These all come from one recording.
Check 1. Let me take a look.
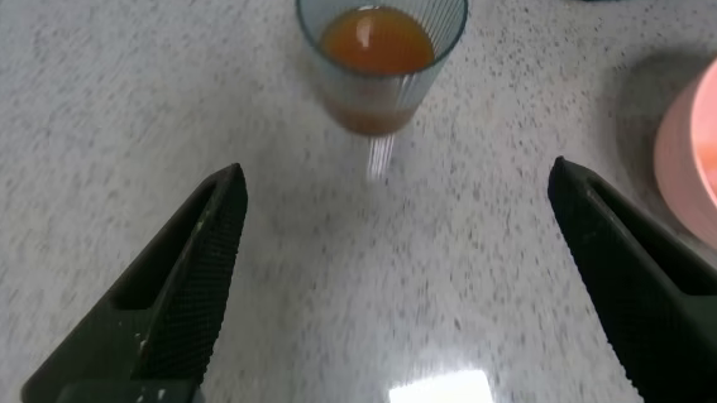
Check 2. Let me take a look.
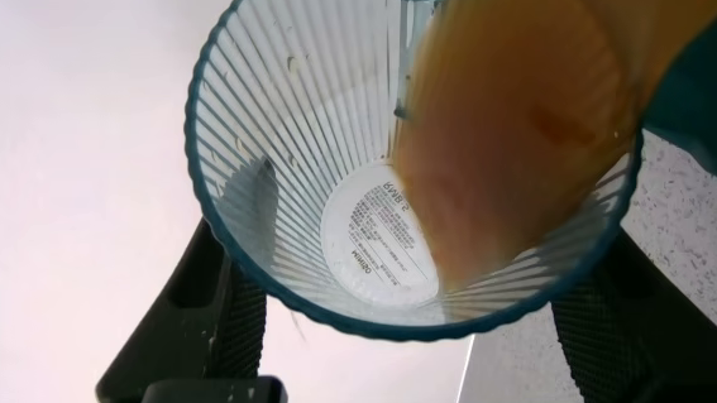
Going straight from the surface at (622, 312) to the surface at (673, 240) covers 21 centimetres.
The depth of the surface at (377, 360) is 59 centimetres.
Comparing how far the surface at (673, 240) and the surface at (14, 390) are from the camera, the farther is the surface at (14, 390).
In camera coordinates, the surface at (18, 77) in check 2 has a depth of 27 centimetres.
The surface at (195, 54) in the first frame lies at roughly 30 centimetres from the camera.
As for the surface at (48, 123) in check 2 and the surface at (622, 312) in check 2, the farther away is the surface at (48, 123) in check 2.
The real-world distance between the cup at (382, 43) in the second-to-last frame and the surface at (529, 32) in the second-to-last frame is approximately 15 centimetres.
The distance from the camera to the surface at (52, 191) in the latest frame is 31 centimetres.
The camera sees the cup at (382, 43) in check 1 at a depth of 24 centimetres.
